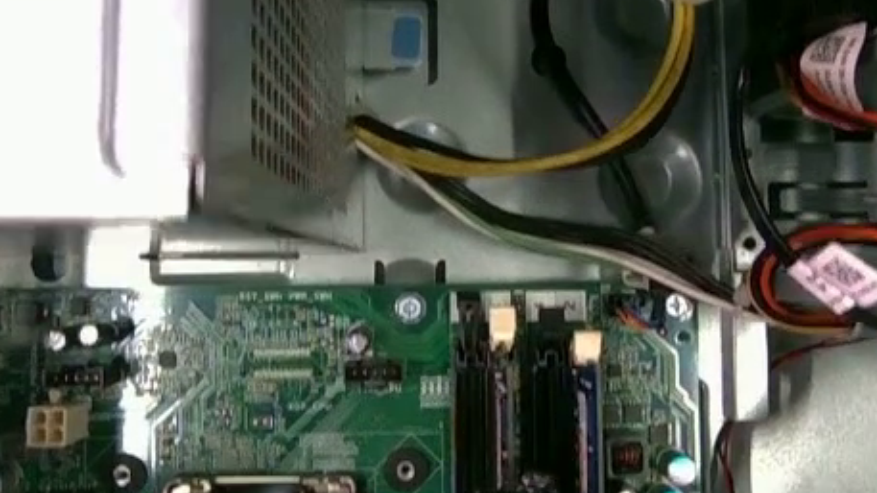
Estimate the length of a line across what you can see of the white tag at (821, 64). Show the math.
Actual size ≈ 1.2 cm
Endpoints: (801, 64), (856, 66)
Size in pixels = √((856 - 801)² + (66 - 64)²) = 55 px
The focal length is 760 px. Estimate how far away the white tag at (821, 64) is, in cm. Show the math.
Depth = focal length · actual size / size in pixels = 760 · 1.2 / 55 = 16.6 cm
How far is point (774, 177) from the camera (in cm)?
21.8
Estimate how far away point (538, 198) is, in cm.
22.0
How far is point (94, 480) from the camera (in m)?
0.201
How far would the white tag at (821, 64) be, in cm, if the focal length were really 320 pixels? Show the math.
Depth = focal length · actual size / size in pixels = 320 · 1.2 / 55 = 7.0 cm
